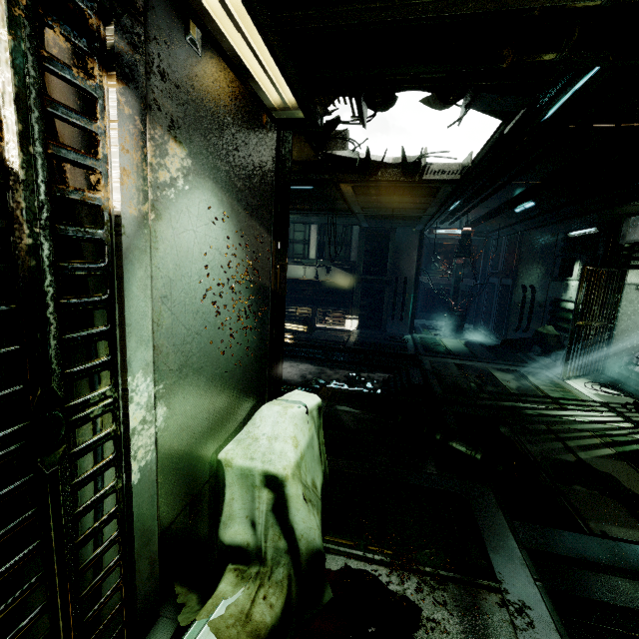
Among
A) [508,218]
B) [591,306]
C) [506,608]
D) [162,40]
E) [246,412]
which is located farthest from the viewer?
[508,218]

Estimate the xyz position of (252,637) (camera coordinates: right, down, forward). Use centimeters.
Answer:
(-29, 138, 139)

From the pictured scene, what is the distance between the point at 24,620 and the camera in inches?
41.8

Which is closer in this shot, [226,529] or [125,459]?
[125,459]

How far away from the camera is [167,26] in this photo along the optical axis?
143 cm

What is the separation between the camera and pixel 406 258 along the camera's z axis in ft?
42.8

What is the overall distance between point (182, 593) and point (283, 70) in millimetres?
3164

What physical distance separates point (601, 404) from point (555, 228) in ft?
21.2

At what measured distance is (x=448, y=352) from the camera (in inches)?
415

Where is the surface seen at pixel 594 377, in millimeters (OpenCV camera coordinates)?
(7587, 1611, 8812)

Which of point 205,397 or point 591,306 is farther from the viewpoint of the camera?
point 591,306

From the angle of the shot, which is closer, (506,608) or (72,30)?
(72,30)

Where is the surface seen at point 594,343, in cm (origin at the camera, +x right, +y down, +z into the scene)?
(744, 66, 864)

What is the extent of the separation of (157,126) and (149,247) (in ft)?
1.79

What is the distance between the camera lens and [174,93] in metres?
1.52

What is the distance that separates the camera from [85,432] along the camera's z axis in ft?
4.01

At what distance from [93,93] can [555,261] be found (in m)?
14.3

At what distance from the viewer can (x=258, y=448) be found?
6.09 ft

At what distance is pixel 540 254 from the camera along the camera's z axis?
12.0 m

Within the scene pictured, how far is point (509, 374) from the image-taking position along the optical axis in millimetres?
8578

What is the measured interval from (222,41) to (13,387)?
6.42 ft

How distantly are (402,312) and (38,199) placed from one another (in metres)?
12.7

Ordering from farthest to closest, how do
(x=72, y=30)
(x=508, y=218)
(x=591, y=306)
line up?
(x=508, y=218), (x=591, y=306), (x=72, y=30)
